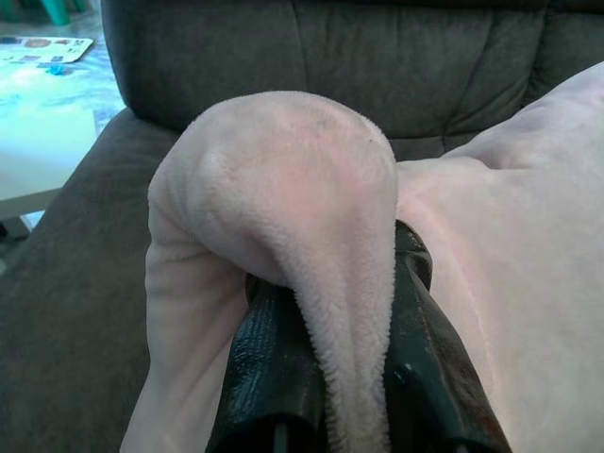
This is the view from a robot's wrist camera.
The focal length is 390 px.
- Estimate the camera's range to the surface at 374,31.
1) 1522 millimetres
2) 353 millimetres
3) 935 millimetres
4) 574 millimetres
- 4
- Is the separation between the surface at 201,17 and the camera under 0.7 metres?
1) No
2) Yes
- 2
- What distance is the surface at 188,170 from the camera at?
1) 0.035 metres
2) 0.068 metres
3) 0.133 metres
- 2
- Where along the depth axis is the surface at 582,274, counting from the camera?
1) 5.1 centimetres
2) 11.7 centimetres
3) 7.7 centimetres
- 2
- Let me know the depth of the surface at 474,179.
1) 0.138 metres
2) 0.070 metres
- 1
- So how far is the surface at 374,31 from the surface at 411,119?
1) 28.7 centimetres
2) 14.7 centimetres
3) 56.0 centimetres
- 2
